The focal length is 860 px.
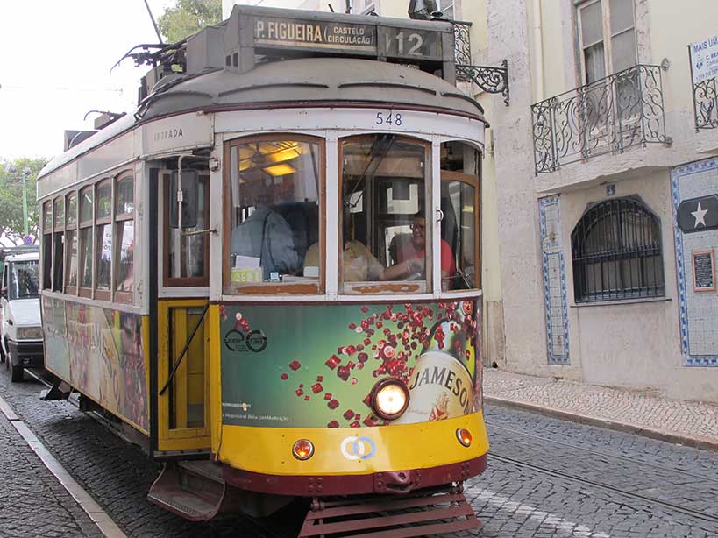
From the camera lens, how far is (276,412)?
200 inches

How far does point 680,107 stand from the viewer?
38.6 feet

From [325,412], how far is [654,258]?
8.57 m

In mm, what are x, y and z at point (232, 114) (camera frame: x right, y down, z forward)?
(-780, -956, 5287)

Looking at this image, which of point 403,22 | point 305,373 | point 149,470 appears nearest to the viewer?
point 305,373

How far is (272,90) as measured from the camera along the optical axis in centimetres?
523

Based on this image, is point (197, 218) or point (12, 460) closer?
point (197, 218)

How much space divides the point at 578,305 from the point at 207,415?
9.00 m

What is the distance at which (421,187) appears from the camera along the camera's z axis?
5396 mm

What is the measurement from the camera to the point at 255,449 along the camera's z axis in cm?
509

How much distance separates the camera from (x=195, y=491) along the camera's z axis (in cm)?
590

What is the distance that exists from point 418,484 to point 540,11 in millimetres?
11424

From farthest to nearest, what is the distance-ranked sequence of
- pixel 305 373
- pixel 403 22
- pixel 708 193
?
pixel 708 193 → pixel 403 22 → pixel 305 373

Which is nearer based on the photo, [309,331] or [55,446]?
[309,331]

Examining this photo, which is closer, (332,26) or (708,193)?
(332,26)

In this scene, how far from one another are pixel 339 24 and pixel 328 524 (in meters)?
3.21

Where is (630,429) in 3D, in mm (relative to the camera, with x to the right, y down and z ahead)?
(3106, 1839, 9837)

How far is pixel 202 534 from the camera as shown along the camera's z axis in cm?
593

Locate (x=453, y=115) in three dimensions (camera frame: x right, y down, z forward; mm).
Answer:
(613, -996, 5559)

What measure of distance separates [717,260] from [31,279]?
464 inches

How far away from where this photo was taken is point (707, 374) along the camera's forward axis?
1138 centimetres

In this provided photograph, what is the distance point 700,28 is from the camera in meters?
11.4

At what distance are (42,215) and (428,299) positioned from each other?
659 centimetres
